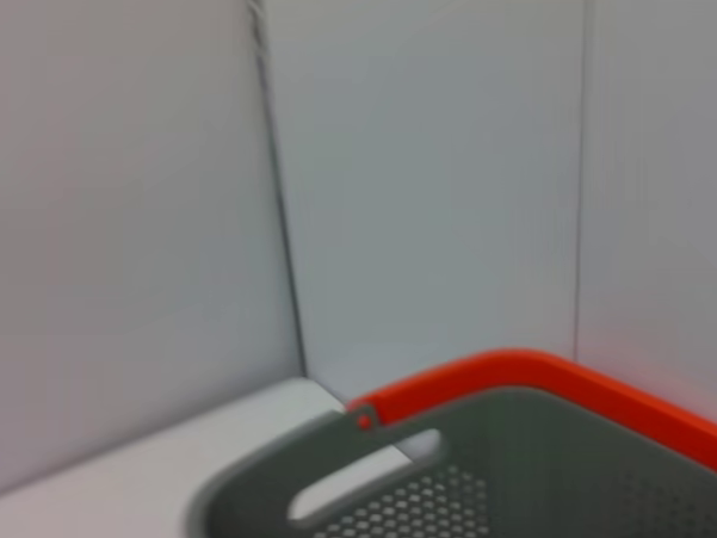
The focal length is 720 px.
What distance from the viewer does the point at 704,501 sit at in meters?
0.385

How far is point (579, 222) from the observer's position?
438 millimetres

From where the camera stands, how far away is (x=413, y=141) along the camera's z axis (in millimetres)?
550

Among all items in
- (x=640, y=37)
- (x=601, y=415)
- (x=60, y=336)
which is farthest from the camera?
(x=60, y=336)

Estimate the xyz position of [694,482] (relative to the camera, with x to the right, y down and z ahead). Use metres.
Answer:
(0.178, 0.113, 0.386)

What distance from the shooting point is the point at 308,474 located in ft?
1.406

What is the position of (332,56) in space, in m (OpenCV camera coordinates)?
(-0.022, -0.177, 0.605)

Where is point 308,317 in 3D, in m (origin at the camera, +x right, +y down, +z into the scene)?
(-0.055, 0.053, 0.785)

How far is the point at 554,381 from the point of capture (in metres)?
0.451

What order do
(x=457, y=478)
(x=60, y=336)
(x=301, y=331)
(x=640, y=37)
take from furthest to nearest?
(x=301, y=331) > (x=60, y=336) > (x=457, y=478) > (x=640, y=37)

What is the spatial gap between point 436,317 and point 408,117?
0.162 meters

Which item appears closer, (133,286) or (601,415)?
(601,415)

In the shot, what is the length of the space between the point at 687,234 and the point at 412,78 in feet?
0.772

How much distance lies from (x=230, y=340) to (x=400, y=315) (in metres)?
0.253

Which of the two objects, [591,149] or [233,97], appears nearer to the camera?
[591,149]

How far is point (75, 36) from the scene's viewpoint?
626 mm

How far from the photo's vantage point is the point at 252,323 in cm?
81.4

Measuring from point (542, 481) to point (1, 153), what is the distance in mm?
509

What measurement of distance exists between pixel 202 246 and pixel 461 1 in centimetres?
39.1

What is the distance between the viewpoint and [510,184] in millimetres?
478

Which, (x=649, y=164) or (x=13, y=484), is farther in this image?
(x=13, y=484)

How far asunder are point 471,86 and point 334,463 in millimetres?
259

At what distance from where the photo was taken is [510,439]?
0.483m
